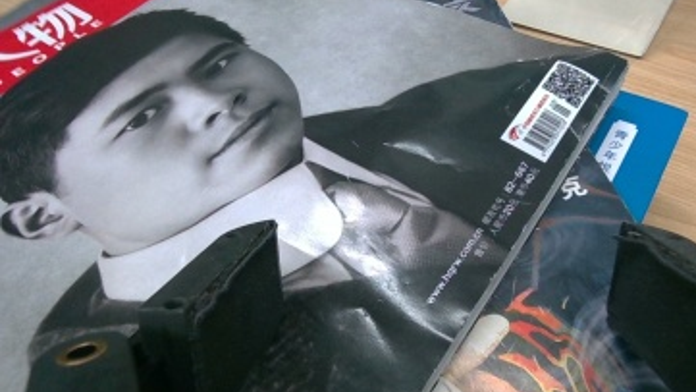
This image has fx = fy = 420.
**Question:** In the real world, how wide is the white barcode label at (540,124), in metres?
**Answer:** 0.014 metres.

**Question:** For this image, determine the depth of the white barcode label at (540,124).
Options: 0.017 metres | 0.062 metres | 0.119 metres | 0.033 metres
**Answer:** 0.119 metres

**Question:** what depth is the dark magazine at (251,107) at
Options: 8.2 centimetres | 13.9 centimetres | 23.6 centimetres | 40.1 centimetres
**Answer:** 13.9 centimetres

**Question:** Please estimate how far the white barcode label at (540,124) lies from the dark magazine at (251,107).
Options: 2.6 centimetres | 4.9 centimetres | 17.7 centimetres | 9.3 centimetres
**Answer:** 9.3 centimetres

